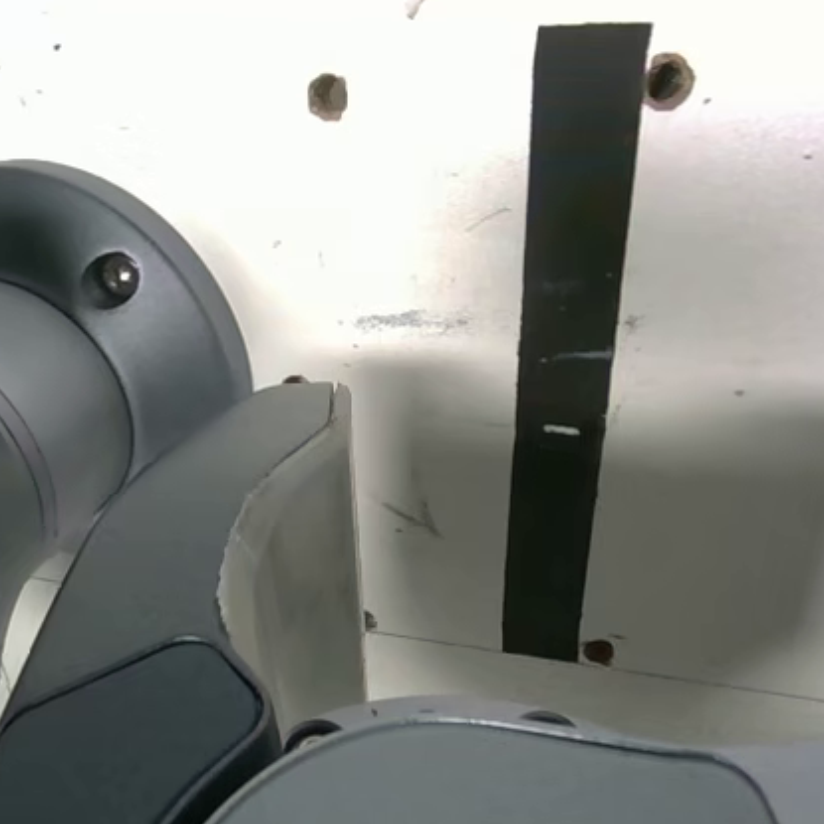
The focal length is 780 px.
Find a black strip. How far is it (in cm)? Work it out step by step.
Pixel: (578, 326)
Edge pixels: (520, 332), (613, 343)
Size in the image = √((613 - 520)² + (343 - 332)²) = 94 px
Physical size ≈ 2.0 cm
Depth = focal length × physical size / size in the image = 780 × 2.0 / 94 = 16.6 cm
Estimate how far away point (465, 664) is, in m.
0.218
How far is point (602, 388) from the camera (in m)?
0.170
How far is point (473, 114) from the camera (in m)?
0.151
